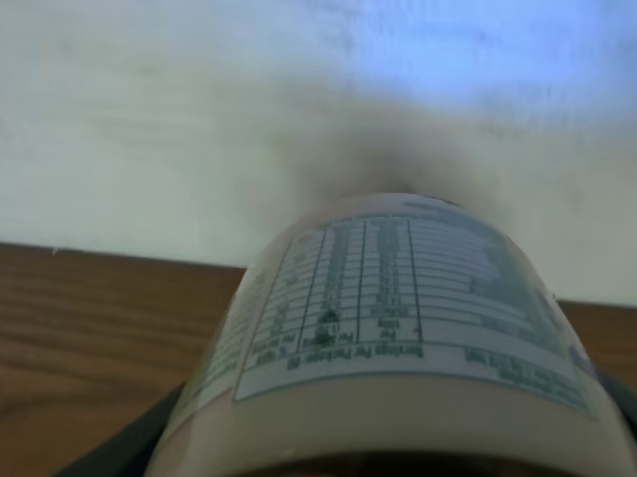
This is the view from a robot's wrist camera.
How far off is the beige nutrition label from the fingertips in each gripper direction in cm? right by 0.4 / up by 3.5 / back by 1.6
